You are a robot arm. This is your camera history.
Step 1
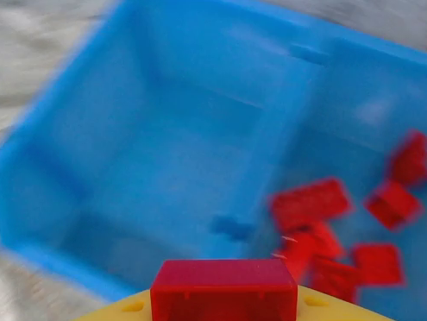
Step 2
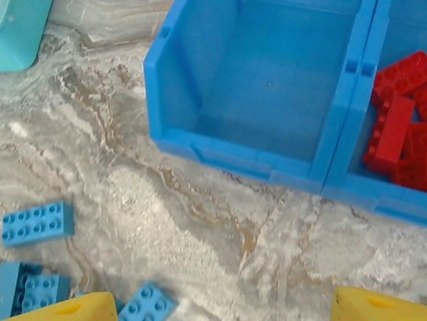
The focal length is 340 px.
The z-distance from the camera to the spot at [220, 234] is 0.31 meters.
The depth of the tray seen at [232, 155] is 0.28 meters.
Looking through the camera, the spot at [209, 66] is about 0.35 meters away.
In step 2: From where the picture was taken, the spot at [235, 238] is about 0.31 meters away.
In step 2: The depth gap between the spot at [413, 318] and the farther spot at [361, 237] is 0.22 meters.
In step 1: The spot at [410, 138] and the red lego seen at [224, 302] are 0.28 meters apart.
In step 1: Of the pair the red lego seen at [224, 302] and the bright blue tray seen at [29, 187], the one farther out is the bright blue tray.
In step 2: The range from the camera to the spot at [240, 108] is 0.35 meters.
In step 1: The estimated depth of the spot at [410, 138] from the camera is 0.29 meters.
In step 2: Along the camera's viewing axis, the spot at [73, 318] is 0.07 meters out.
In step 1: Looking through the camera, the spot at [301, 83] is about 0.23 meters away.
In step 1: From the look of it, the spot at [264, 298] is 0.06 meters from the camera.
